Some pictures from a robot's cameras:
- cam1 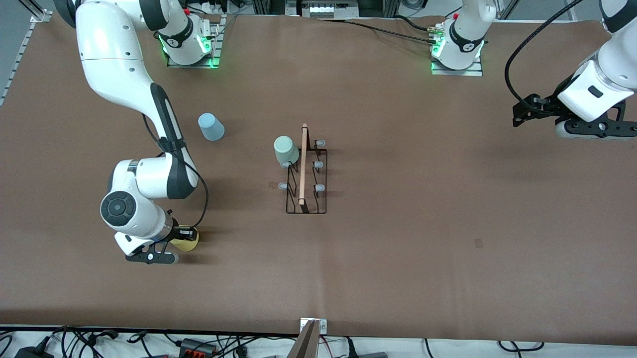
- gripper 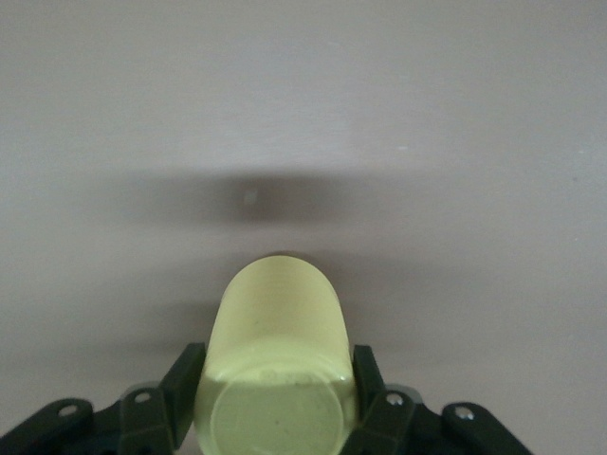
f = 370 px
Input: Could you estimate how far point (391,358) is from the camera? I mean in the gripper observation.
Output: 0.230 metres
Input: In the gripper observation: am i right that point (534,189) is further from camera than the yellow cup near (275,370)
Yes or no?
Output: Yes
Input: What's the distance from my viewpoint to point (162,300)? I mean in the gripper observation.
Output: 0.216 metres
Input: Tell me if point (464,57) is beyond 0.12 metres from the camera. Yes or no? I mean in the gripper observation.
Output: Yes
